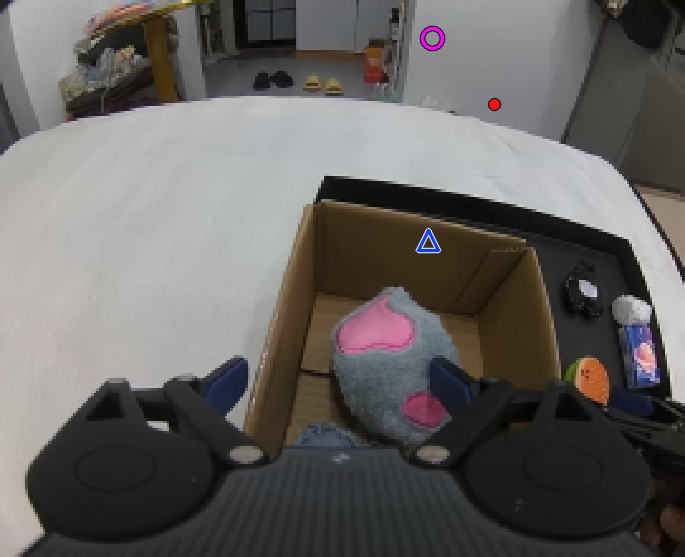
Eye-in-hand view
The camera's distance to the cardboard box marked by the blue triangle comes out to 202 mm.
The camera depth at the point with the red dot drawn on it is 1255 mm.
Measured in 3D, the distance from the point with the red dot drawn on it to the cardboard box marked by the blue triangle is 1535 mm.
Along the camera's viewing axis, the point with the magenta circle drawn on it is 1053 mm out.
